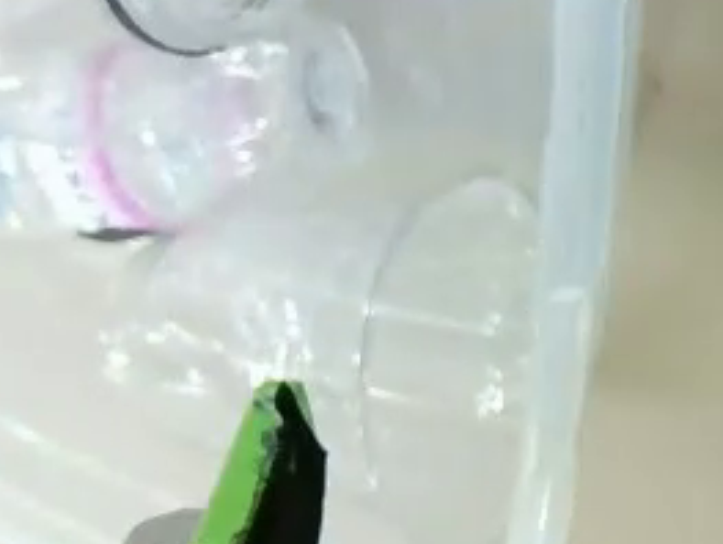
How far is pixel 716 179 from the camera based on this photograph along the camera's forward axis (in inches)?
12.00

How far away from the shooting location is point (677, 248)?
0.319m

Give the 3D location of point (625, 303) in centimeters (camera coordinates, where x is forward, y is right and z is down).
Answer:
(33.6, 9.0, 1.2)

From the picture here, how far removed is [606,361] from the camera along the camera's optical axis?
0.348m

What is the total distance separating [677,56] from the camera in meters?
0.297

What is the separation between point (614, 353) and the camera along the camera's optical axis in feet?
1.131

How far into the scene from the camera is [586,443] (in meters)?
0.363

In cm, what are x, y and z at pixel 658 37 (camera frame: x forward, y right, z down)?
(29.8, 9.3, -7.4)

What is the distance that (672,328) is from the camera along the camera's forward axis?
0.330m

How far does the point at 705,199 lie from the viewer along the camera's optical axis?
30.9cm

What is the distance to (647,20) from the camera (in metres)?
0.297
